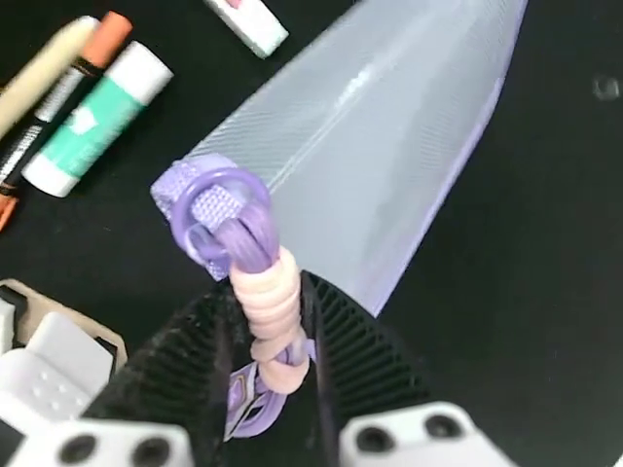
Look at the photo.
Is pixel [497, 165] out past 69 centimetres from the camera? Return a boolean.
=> false
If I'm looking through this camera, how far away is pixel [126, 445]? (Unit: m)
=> 0.070 metres
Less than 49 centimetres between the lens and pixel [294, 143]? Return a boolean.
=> true
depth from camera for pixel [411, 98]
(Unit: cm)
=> 26.3 centimetres
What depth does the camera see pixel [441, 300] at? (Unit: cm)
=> 30.6 centimetres
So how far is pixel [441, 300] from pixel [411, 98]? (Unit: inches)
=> 5.4 inches
